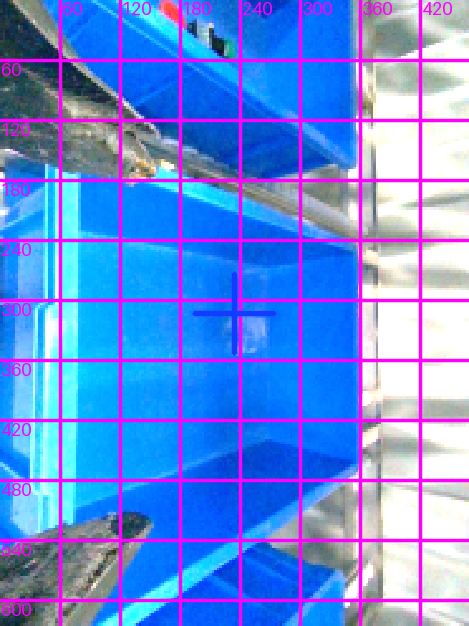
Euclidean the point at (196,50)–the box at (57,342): 0.296 meters.
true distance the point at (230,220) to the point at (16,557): 0.400 meters.
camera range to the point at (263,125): 0.508 meters.
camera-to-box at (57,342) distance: 0.240 meters.
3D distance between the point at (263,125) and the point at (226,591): 0.602 meters.
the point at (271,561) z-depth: 0.548 meters.
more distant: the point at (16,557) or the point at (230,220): The point at (230,220).
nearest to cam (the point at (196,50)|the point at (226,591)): The point at (196,50).
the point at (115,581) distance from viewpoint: 0.082 meters.
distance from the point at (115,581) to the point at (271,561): 0.559 meters.
